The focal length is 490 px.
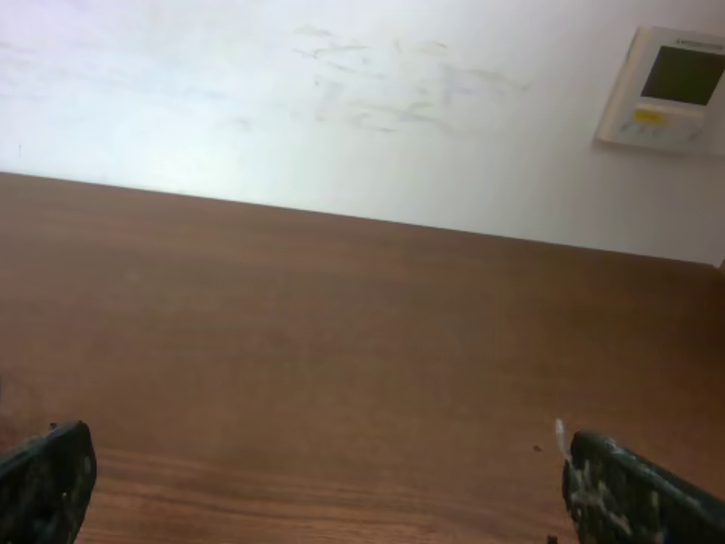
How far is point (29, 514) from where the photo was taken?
72 mm

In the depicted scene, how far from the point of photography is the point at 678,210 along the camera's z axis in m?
0.64

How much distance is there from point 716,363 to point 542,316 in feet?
0.52

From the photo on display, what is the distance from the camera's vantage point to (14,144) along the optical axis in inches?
22.07

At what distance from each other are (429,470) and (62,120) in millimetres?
553

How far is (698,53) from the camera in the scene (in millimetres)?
540

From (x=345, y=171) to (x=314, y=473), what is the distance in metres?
0.40

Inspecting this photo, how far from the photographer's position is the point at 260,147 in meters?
0.58

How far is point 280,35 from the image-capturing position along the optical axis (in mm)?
527

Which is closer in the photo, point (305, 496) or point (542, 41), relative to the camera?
point (305, 496)

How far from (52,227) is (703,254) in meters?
0.79

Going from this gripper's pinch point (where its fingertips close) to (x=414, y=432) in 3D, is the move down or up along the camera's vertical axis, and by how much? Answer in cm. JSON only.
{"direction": "down", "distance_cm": 7.3}

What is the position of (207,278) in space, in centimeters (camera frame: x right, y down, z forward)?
(-14.4, 0.6, 44.9)

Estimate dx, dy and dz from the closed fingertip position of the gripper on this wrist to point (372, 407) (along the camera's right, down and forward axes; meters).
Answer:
(0.012, 0.060, 0.249)

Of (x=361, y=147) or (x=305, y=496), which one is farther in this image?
(x=361, y=147)

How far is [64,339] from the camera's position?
13.60 inches

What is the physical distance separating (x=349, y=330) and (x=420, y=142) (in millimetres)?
276

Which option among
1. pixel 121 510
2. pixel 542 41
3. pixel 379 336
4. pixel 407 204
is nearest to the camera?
pixel 121 510

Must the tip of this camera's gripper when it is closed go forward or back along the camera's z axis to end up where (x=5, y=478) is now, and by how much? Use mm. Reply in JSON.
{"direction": "back", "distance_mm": 27}

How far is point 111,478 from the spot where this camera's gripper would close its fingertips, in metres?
0.23

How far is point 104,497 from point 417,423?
0.638 ft

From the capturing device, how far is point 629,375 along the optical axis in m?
0.43

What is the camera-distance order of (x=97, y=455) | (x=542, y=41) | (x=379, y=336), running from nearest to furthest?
(x=97, y=455) < (x=379, y=336) < (x=542, y=41)

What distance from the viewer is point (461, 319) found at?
0.46m

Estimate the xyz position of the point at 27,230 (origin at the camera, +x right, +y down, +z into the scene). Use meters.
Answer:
(-0.333, -0.041, 0.466)

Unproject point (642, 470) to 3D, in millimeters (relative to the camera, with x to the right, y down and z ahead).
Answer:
(42, 30, 75)

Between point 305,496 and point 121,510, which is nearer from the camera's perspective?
point 121,510
